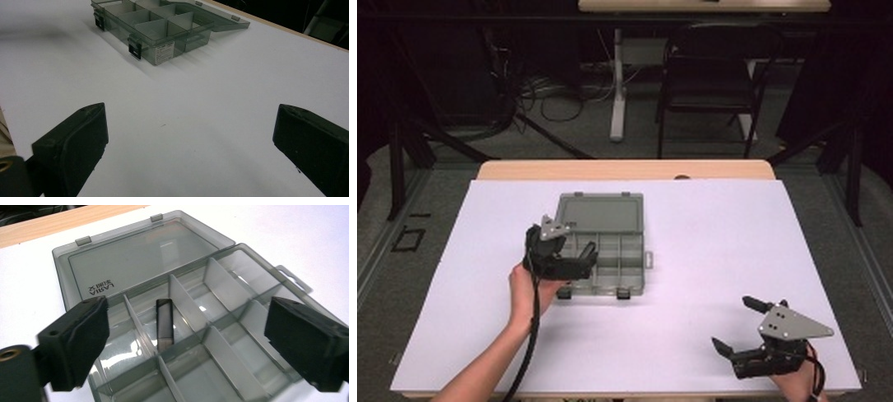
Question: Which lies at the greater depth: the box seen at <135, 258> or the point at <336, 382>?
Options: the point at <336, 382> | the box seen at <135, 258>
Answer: the box seen at <135, 258>

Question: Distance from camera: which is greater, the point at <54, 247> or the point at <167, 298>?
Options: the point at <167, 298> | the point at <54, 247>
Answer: the point at <54, 247>

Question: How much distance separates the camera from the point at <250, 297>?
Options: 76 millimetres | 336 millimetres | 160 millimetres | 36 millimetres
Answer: 160 millimetres

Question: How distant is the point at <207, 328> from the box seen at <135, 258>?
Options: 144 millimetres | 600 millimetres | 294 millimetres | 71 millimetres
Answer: 144 millimetres

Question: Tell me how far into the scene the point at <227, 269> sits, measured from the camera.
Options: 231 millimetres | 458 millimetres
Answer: 231 millimetres

